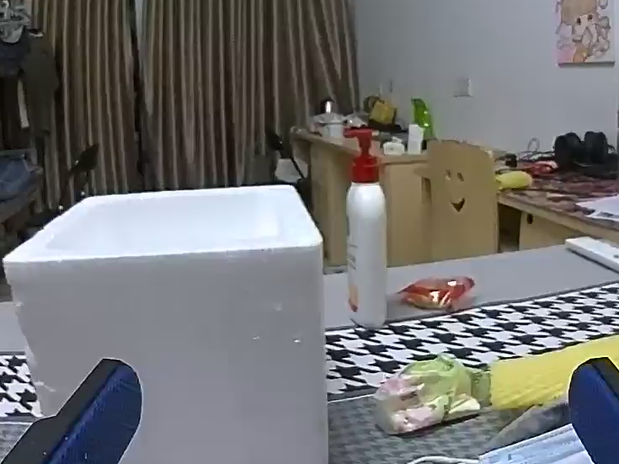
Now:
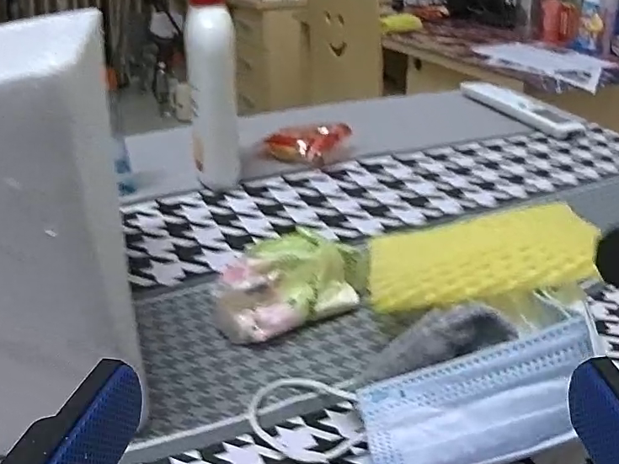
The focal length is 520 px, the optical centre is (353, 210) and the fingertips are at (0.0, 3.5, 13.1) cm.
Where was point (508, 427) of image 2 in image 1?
out of view
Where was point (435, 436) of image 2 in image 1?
out of view
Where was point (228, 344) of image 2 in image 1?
[384, 434]
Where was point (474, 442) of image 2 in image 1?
out of view
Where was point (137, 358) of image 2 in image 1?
[328, 432]
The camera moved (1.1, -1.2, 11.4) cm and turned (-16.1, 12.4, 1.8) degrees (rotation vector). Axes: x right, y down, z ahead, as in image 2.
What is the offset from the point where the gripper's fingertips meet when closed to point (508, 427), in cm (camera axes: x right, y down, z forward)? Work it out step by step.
Match in image 1: out of view, so can't triangulate
Depth by eye ≈ 17.2 cm
Right of the camera ≈ 5.7 cm
Down from the camera ≈ 7.9 cm
Offset = (right, down, depth) - fingertips = (5.7, 7.9, 17.2) - (0.0, 3.5, 13.1) = (5.7, 4.4, 4.1) cm
If I closed now, would that point be between the fingertips? no
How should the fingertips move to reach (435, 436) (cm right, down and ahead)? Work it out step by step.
Match in image 1: out of view, so can't triangulate
Depth by eye ≈ 18.0 cm
Right of the camera ≈ 3.1 cm
Down from the camera ≈ 8.5 cm
Offset = (right, down, depth) - fingertips = (3.1, 8.5, 18.0) - (0.0, 3.5, 13.1) = (3.1, 5.0, 4.9) cm
If I closed now, would that point be between the fingertips? no
